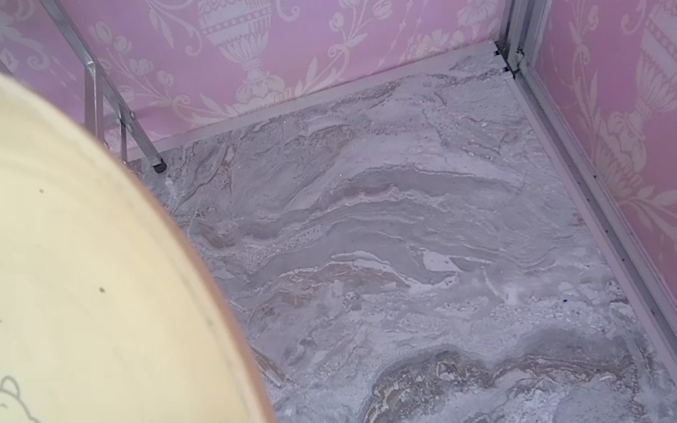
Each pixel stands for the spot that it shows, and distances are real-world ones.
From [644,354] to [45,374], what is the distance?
16.92 inches

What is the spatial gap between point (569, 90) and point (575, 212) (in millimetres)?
166

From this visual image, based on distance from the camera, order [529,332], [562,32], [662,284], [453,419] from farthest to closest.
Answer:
[562,32] → [662,284] → [529,332] → [453,419]

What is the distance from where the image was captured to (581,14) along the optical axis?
20.92 inches

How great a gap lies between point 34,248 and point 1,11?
49.8cm

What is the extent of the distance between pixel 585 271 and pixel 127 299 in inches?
16.83

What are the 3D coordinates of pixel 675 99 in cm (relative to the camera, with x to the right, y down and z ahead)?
(27.2, -8.2, 42.5)

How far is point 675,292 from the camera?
444 mm

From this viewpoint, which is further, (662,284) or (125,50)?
(125,50)

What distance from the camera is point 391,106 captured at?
585 millimetres

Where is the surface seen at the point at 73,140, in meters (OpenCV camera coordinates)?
(-0.048, -0.012, 0.081)

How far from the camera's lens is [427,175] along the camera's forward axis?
1.702 ft

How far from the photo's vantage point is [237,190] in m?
0.55

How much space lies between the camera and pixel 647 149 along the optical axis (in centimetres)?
46.5

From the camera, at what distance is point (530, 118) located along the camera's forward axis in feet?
1.80

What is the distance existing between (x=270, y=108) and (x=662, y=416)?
49.8 cm

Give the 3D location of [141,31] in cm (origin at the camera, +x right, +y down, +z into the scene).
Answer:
(-22.0, -18.4, 52.1)

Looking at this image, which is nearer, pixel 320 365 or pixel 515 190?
pixel 320 365

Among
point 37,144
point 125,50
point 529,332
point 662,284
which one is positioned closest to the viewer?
point 37,144

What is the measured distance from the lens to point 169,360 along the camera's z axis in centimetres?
9.8

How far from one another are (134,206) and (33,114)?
3.2 cm

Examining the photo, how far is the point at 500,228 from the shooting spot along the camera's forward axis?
0.47 metres

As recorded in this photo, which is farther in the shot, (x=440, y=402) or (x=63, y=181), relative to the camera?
(x=440, y=402)
